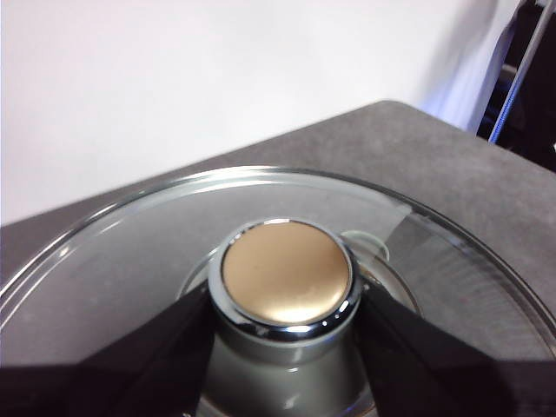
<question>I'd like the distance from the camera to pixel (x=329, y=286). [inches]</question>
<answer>Around 4.0 in.</answer>
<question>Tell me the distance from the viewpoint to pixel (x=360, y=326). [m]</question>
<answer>Around 0.116 m.</answer>
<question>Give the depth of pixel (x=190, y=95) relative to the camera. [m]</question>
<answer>Around 0.731 m.</answer>
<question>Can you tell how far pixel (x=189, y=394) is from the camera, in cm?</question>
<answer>Around 10.2 cm.</answer>
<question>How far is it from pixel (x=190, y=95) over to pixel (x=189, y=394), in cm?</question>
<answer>Around 69.6 cm.</answer>
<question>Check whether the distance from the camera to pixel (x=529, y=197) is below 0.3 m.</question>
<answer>No.</answer>
